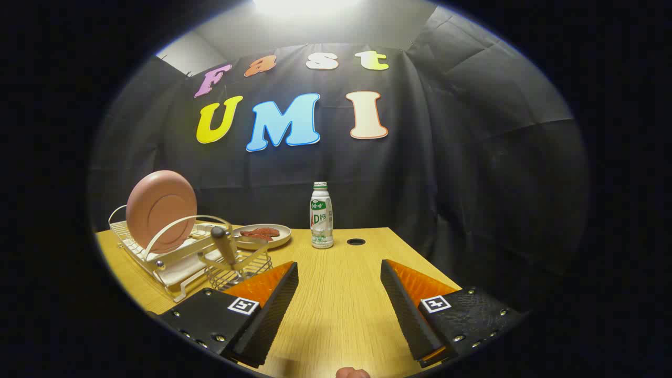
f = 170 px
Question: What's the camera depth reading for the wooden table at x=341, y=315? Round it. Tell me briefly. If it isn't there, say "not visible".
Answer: Depth: 16 cm.

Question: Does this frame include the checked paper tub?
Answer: no

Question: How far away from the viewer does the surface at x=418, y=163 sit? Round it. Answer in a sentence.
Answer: I'd say 67 cm.

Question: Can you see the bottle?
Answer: yes

